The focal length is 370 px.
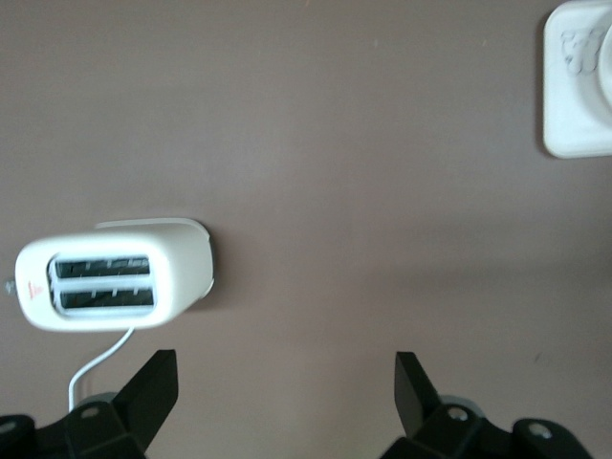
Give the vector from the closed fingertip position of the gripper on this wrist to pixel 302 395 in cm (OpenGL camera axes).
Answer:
(-0.1, -21.9, -47.8)

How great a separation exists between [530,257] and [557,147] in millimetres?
174

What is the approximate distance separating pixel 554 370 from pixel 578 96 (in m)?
0.437

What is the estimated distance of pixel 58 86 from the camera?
0.602 m

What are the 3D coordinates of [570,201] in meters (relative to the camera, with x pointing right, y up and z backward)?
(0.408, 0.051, -0.573)

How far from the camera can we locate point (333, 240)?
60.5 centimetres

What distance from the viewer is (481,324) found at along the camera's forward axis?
0.607 m

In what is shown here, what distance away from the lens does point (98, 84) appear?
0.598 metres

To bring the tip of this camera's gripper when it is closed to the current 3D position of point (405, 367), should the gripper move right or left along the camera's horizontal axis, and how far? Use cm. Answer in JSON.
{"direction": "right", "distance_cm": 4.6}

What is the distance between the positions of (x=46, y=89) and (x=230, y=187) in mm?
345

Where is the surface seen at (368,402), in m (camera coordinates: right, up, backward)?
(0.103, -0.291, -0.636)

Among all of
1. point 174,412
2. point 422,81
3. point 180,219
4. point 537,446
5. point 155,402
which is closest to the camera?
point 537,446

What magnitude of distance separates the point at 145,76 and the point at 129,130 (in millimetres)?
91

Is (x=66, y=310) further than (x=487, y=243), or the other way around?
(x=487, y=243)

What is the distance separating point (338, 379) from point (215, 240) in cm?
31.5

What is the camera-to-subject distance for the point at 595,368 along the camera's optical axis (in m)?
0.604

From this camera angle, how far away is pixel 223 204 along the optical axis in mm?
610

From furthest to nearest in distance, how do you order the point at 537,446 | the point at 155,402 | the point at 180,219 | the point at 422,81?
the point at 180,219 > the point at 422,81 > the point at 155,402 > the point at 537,446

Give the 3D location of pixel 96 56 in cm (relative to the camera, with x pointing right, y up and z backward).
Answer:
(-34.3, 28.5, -59.2)

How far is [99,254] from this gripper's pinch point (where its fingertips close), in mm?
400

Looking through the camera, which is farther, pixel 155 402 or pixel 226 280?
pixel 226 280

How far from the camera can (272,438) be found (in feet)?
2.153

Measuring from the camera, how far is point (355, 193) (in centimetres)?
59.4

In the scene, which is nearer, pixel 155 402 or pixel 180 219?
pixel 155 402

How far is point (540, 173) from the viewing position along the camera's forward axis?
0.571 meters

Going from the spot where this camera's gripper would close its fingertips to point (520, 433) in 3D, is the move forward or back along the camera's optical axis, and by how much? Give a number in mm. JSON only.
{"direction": "back", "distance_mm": 67}

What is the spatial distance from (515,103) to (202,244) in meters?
0.527
